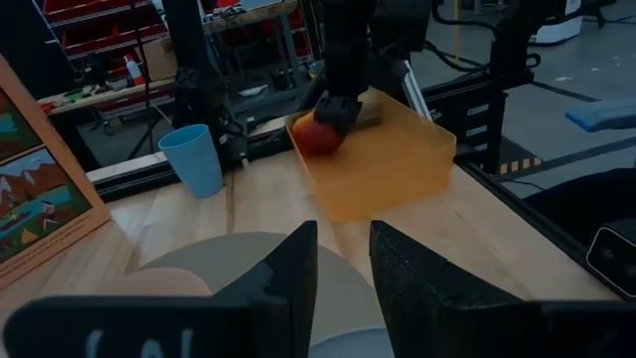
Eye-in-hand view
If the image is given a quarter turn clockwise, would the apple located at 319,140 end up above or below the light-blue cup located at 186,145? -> below
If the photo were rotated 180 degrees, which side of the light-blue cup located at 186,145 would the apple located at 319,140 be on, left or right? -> left
